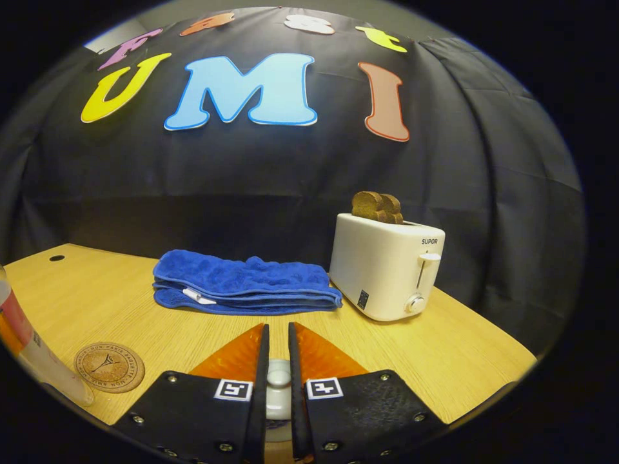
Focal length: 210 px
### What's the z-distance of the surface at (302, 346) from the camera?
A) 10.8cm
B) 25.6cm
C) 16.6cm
A

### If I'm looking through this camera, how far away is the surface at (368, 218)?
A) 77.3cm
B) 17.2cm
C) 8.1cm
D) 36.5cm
D

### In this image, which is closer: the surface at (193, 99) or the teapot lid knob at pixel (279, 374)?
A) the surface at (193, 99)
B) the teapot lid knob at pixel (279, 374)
B

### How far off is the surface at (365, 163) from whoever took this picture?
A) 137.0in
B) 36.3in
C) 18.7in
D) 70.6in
C

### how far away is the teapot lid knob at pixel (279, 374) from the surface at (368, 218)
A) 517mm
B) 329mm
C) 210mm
B

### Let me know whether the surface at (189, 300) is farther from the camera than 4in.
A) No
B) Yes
B

